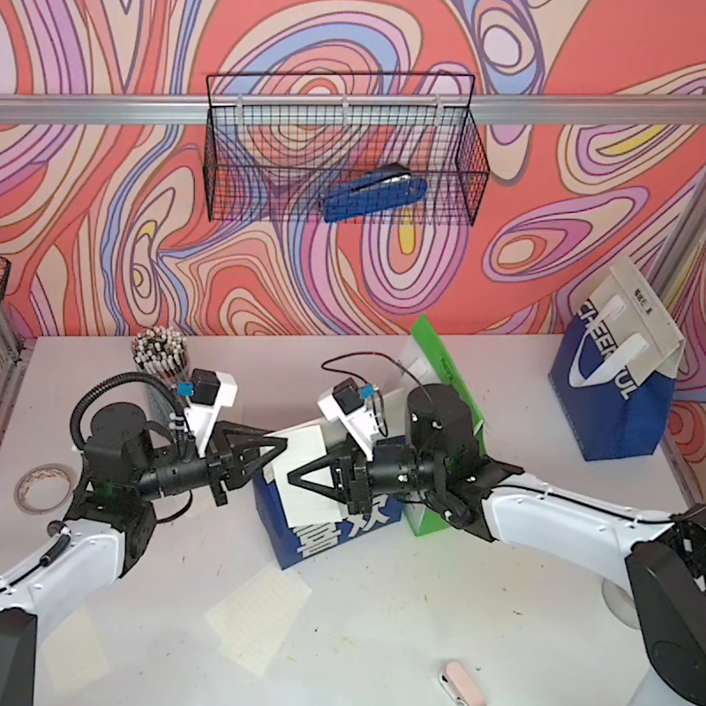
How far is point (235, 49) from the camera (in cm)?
87.8
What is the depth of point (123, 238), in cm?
109.4
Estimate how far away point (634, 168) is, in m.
1.002
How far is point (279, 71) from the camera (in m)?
0.896
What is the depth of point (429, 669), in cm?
84.8
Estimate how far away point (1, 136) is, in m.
0.953
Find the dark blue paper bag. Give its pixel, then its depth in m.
(605, 404), 0.958 m
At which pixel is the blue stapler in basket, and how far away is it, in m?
(393, 185), 0.901 m
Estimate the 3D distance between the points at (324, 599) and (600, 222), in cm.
76.2
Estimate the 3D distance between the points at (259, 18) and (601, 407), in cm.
72.5
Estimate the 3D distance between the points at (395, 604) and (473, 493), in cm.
30.9
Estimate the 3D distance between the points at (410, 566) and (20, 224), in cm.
82.8
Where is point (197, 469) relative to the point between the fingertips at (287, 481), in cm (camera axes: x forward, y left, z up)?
-7.2, 10.0, 2.2
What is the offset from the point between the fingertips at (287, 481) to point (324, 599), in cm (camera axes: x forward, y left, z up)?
11.6, -5.1, -18.0
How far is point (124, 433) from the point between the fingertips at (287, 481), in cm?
22.4
